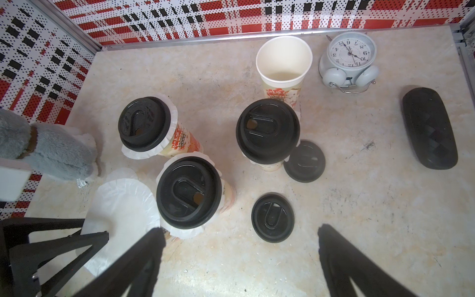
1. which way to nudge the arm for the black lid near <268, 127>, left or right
For the black lid near <268, 127>, it's right.
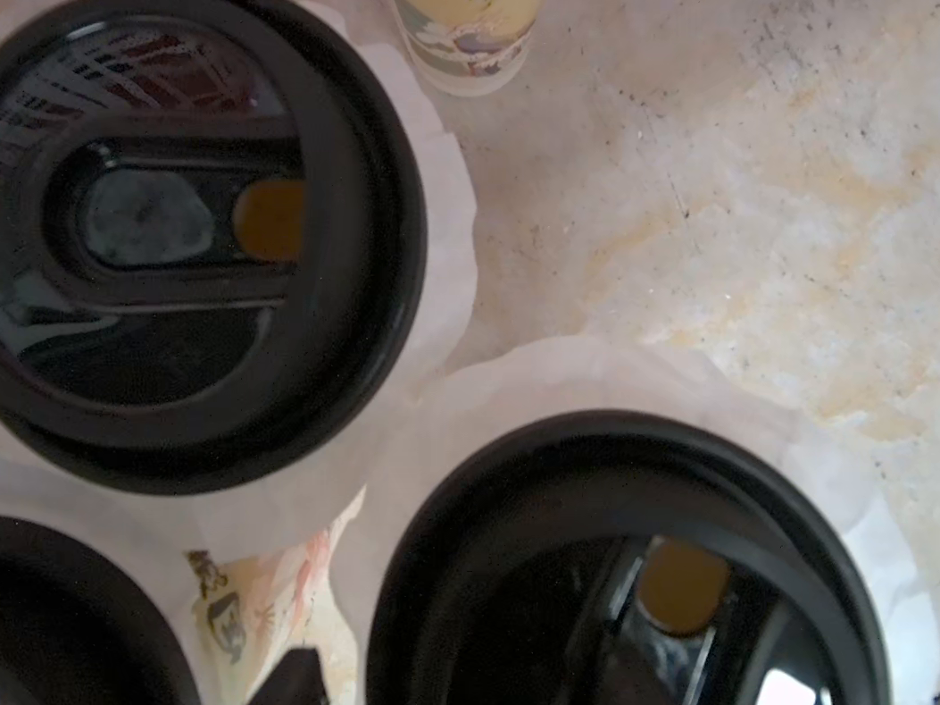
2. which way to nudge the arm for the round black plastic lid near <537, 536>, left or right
For the round black plastic lid near <537, 536>, it's right.
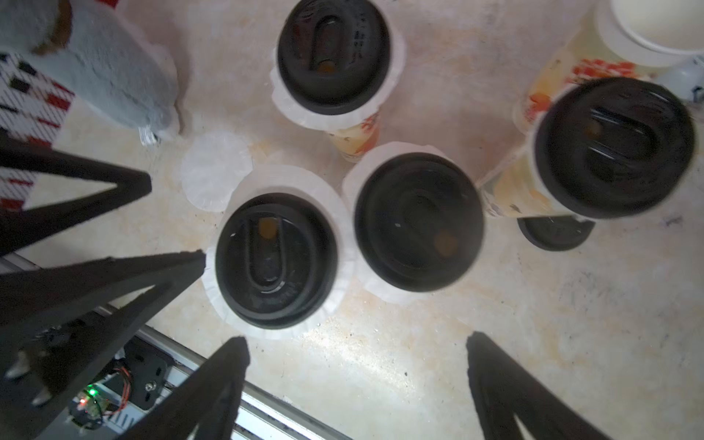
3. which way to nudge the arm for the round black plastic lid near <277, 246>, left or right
For the round black plastic lid near <277, 246>, it's left.
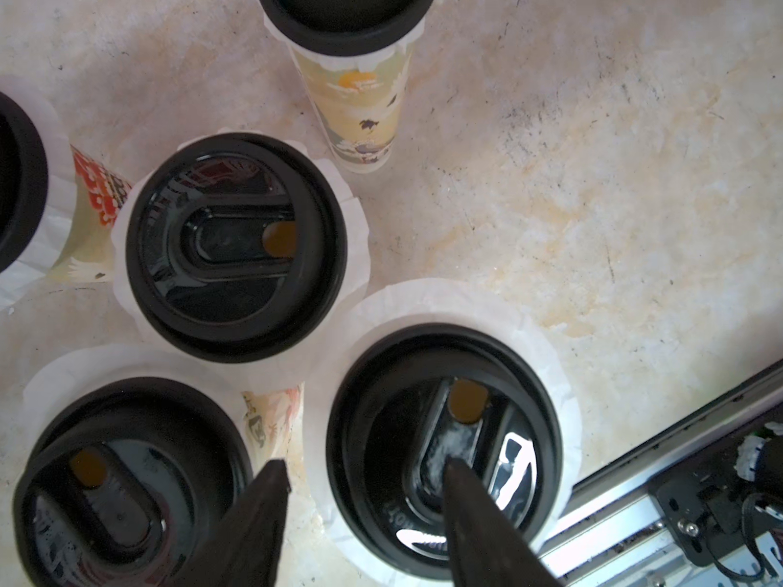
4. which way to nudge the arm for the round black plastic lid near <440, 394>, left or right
For the round black plastic lid near <440, 394>, it's right.
